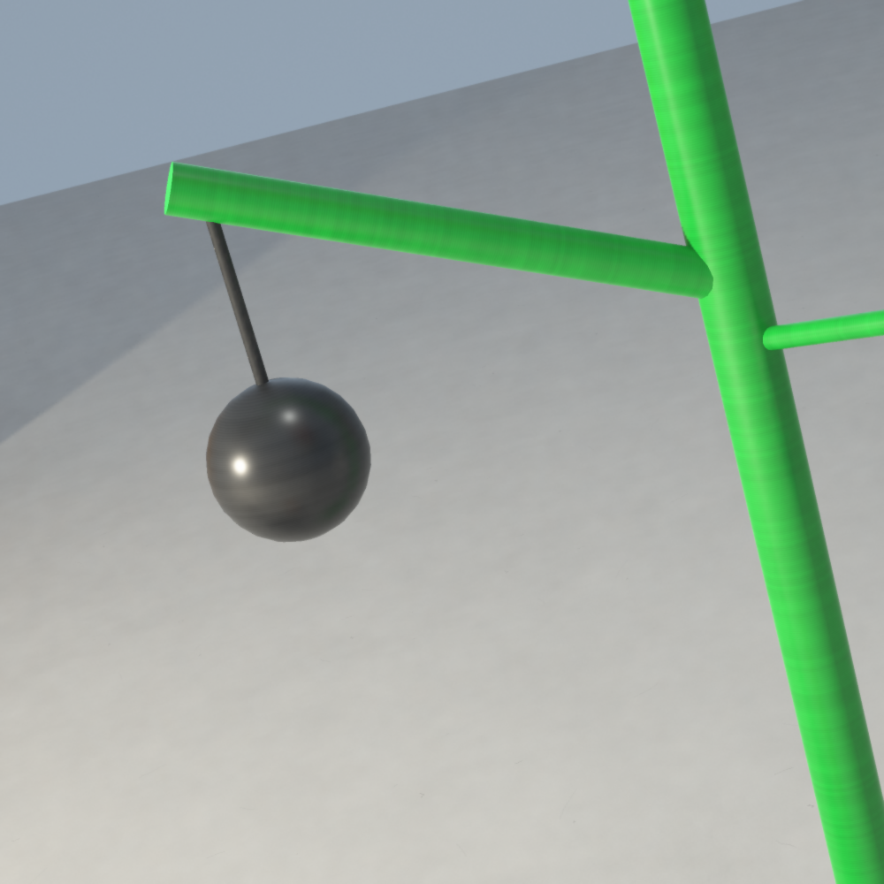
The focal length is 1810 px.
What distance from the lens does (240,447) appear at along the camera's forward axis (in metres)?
0.45

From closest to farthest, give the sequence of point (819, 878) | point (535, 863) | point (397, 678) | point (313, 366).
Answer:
point (819, 878) < point (535, 863) < point (397, 678) < point (313, 366)

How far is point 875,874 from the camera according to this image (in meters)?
0.53

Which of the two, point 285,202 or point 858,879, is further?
point 858,879

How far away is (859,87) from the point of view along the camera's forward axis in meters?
2.91

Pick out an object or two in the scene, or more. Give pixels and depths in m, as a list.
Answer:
- ball (288, 460): 0.449 m

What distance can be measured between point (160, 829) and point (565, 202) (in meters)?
1.73

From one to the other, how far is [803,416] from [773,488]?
3.097 feet

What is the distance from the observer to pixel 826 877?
80.2 cm

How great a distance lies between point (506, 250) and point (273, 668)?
2.578 ft

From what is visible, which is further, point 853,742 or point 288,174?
point 288,174

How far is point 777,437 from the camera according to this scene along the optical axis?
19.26 inches

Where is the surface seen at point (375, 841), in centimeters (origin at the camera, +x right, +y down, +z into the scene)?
(-3.5, 20.9, 94.6)

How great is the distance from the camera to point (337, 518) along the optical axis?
46.3 cm

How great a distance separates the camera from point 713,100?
0.47 m

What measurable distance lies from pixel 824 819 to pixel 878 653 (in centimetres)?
48.5

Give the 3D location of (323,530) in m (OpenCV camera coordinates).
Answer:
(-0.030, 0.023, 0.465)

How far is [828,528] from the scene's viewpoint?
3.892ft
